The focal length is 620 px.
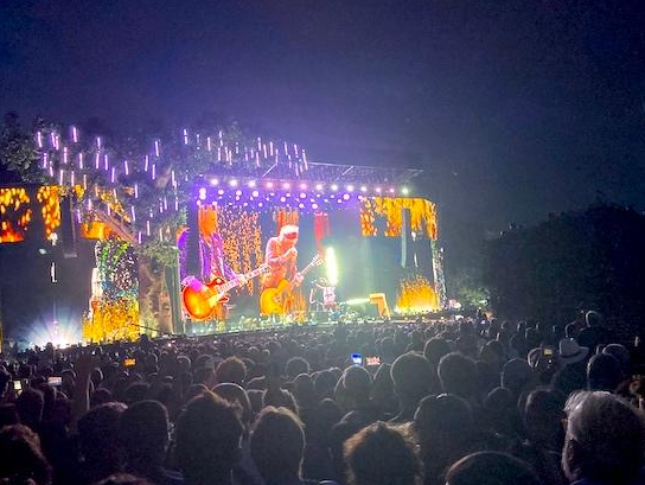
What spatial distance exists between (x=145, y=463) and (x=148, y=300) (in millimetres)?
26867

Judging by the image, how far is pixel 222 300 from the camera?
3235 centimetres

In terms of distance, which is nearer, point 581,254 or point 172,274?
point 581,254

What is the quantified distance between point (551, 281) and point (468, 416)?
1623 centimetres

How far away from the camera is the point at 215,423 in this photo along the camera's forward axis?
2947 mm

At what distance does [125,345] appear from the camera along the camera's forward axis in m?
19.8

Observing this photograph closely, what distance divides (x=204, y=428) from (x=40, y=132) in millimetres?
25608

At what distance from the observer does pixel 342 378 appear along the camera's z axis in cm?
564

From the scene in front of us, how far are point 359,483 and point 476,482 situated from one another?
90cm

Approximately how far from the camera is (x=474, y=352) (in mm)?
9365

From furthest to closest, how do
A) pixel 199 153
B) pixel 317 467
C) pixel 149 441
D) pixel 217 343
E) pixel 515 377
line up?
pixel 199 153
pixel 217 343
pixel 515 377
pixel 317 467
pixel 149 441

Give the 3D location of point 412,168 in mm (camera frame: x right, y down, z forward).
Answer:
(5525, -4544, 38121)

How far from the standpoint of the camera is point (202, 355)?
11.0 metres

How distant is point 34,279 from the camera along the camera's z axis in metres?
37.7

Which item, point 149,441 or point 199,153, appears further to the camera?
point 199,153

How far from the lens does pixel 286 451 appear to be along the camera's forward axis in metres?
3.24

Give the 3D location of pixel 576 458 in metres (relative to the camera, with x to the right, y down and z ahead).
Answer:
(1.12, 0.95, 2.73)

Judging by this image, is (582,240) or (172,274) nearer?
(582,240)

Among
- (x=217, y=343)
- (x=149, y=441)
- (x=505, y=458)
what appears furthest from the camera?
(x=217, y=343)

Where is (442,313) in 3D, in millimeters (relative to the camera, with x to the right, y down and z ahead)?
(6672, 3943, 34312)

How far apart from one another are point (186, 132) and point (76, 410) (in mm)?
23503

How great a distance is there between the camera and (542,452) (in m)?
4.19

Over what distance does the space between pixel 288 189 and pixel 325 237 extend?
4492mm
